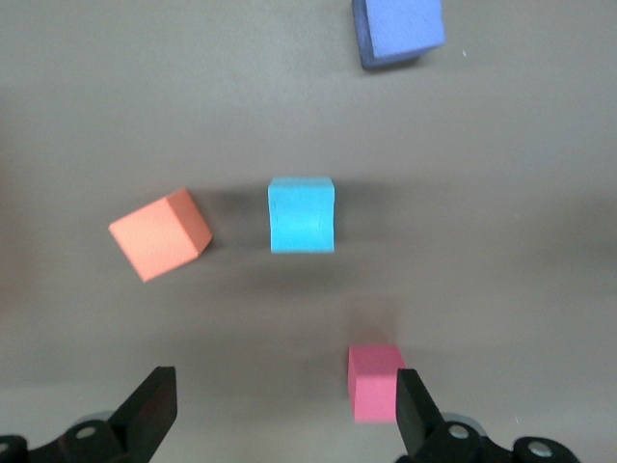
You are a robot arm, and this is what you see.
**Reading the objects left to right like words in a sentence, does the resting block seen at [166, 233] come before or after the light-blue block seen at [301, 202]?**
before

**If the camera photo were rotated 360 degrees, which side of the light-blue block seen at [301, 202] would the resting block seen at [166, 233] appear on: right or left?**
left

